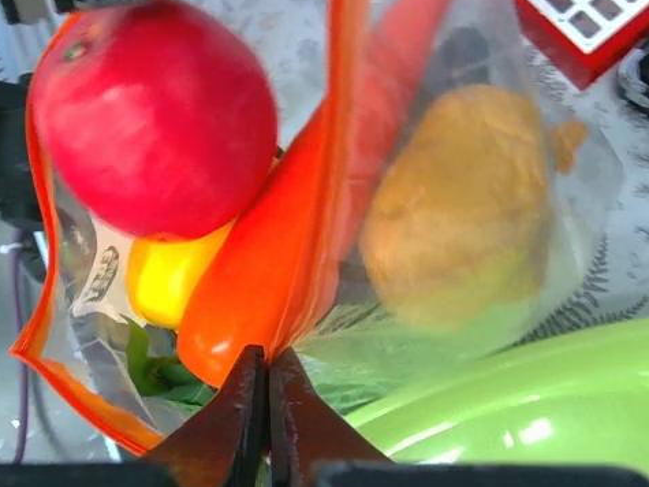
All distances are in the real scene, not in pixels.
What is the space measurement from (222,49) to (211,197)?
4.6cm

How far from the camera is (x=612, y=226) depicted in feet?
1.222

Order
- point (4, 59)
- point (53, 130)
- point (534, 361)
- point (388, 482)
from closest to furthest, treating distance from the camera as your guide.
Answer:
point (388, 482)
point (53, 130)
point (534, 361)
point (4, 59)

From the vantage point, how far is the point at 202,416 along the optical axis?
9.3cm

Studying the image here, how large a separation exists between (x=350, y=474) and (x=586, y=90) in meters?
0.404

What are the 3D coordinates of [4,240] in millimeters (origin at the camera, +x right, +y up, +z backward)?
(-275, 3, -486)

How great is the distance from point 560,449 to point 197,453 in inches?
12.79

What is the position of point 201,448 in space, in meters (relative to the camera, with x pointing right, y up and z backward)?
(-0.017, -0.028, -0.079)

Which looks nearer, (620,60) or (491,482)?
(491,482)

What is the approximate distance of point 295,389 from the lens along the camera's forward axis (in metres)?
0.107

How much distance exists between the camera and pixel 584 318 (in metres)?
0.369

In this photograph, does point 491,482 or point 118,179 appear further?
point 118,179

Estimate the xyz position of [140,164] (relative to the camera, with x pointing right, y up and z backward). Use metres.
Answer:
(-0.055, 0.023, -0.174)

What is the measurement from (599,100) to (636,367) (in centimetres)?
16.5

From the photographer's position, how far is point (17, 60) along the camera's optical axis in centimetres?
50.9

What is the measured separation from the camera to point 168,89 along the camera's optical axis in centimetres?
17.2

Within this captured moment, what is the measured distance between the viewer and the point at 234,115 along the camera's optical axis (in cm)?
18.5

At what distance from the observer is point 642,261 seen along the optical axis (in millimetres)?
366

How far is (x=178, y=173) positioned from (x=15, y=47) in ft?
1.422

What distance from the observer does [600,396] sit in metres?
0.341

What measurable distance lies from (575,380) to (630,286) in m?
0.072

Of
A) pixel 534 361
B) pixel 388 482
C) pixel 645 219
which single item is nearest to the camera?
pixel 388 482
